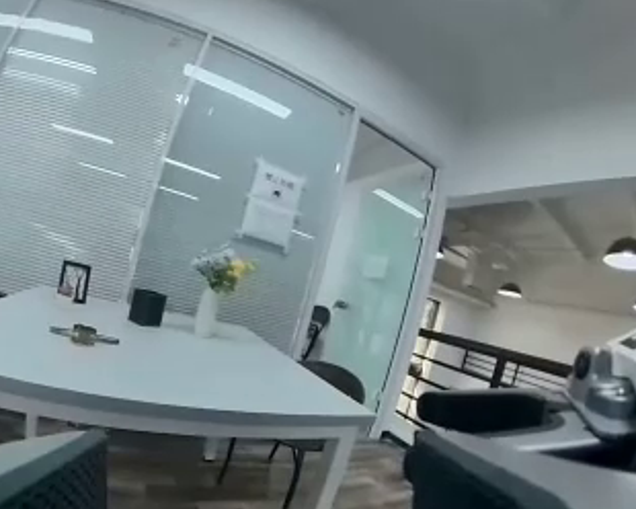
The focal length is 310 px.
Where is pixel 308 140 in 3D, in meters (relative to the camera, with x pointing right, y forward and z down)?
(-0.048, 1.981, -0.741)

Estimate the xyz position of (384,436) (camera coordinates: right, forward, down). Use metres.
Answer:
(0.630, 2.461, 1.572)

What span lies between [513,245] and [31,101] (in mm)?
4824

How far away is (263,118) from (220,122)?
0.275m

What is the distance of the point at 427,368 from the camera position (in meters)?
3.318

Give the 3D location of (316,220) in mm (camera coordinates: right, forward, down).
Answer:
(-4, 2013, -220)

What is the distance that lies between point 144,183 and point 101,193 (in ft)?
0.758

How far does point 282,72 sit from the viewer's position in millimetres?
1882

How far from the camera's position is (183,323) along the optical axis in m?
1.176

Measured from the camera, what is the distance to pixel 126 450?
117.5 centimetres

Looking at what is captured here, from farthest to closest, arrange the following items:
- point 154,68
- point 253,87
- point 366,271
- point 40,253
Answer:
1. point 366,271
2. point 253,87
3. point 154,68
4. point 40,253

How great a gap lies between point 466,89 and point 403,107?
0.996m

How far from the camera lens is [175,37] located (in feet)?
5.034

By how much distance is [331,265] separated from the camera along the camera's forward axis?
2.135 metres

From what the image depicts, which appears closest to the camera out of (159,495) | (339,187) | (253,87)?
(159,495)

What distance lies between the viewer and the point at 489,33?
7.378 feet

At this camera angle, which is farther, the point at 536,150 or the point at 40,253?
the point at 536,150

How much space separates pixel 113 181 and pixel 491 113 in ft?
9.796

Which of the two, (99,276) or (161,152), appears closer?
(99,276)

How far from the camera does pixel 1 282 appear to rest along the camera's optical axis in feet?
3.427

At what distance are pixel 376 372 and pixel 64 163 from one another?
100.11 inches

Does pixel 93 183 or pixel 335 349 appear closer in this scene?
pixel 93 183

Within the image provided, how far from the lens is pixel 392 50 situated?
2406mm
